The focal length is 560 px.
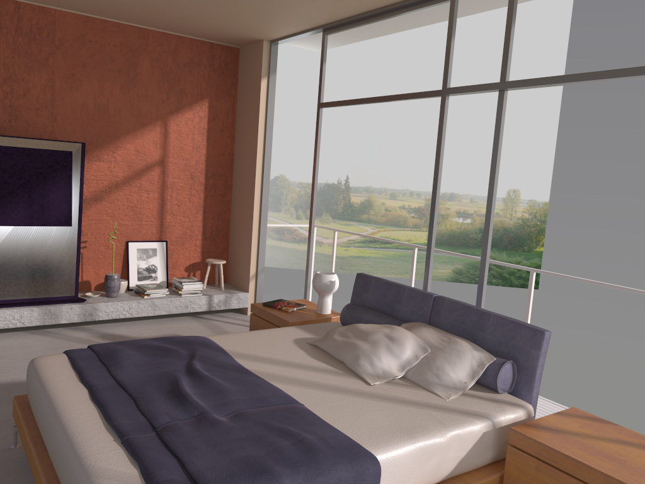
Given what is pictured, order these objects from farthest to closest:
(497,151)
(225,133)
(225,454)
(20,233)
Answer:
(225,133) > (20,233) > (497,151) > (225,454)

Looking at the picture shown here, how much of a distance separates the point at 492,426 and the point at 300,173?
20915mm

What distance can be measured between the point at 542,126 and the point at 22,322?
21.4 metres

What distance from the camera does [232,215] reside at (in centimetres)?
691

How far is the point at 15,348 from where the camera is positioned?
492 centimetres

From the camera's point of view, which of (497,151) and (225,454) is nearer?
(225,454)

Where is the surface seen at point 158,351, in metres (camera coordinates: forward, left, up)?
(3.32, 0.98, -0.65)

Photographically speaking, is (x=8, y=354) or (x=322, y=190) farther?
(x=322, y=190)

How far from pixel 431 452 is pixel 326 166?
2104 cm

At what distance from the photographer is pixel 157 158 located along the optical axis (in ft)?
20.7

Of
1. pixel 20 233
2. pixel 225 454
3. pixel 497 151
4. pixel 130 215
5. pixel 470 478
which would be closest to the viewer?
pixel 225 454

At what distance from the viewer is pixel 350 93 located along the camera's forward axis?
74.7 ft

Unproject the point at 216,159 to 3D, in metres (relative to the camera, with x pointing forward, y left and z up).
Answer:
(6.73, 1.28, 1.00)

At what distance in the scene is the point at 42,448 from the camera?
2684mm

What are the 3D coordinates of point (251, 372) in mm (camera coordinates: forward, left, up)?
(3150, 400, -737)

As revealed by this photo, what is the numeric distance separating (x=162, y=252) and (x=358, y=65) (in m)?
18.0

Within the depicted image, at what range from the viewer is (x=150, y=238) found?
6.40m

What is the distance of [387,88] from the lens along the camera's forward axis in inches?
891

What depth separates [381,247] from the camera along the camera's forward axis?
23.4 m

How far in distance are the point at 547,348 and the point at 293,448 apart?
1.64 meters

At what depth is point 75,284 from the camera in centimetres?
554

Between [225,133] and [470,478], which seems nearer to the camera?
[470,478]

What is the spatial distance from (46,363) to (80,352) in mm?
209
